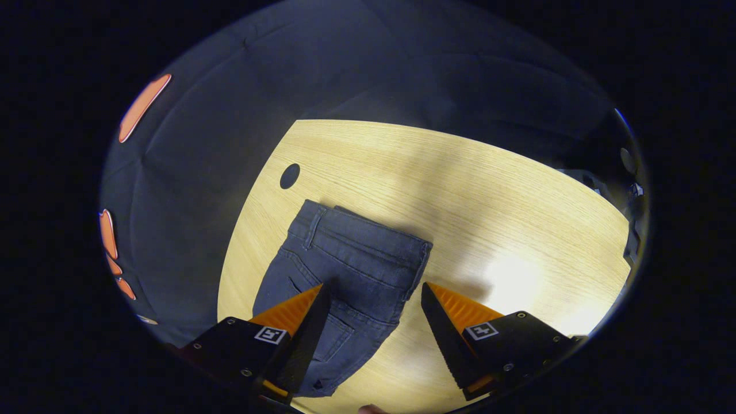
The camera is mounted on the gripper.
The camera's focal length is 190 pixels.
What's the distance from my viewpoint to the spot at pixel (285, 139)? It's roughly 0.332 m from the lens.
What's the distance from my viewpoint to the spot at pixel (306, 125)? It's roughly 0.310 m from the lens.
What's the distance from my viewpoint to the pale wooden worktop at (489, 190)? It's roughly 0.144 m from the lens.
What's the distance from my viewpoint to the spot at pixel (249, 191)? It's roughly 0.331 m from the lens.
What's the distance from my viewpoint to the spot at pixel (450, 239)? It's roughly 0.150 m from the lens.
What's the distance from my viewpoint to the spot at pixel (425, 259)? It's roughly 0.148 m from the lens.
